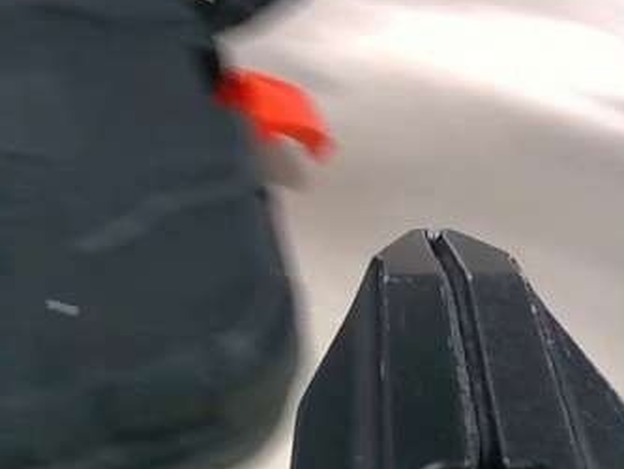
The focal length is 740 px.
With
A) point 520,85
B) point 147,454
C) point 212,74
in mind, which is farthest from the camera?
point 520,85

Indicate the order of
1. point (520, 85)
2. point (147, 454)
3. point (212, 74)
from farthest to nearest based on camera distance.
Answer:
1. point (520, 85)
2. point (212, 74)
3. point (147, 454)

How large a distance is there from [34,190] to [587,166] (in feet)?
0.754

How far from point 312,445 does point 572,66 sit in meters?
0.355

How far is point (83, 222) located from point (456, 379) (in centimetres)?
16.5

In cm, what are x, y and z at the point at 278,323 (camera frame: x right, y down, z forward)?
(-0.9, 2.4, 19.9)

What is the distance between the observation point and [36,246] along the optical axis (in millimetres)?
205

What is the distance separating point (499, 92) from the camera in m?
0.354

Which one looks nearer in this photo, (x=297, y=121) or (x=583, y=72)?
(x=297, y=121)

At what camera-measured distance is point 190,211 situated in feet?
0.706

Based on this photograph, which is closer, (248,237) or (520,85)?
(248,237)

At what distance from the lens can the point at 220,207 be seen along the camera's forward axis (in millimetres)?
217

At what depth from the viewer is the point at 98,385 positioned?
0.596 ft

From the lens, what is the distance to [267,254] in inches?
8.28

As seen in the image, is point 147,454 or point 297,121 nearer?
point 147,454

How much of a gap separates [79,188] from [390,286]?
0.162m

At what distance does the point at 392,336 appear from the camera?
6.9 cm

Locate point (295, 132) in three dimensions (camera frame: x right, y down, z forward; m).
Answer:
(-0.006, -0.038, 0.273)

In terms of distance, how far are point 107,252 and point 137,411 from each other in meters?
0.046

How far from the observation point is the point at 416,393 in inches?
2.48

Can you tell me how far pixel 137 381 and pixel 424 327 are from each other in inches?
5.05

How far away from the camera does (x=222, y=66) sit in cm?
26.8

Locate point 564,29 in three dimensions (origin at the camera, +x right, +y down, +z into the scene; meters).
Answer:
(0.140, -0.114, 0.398)
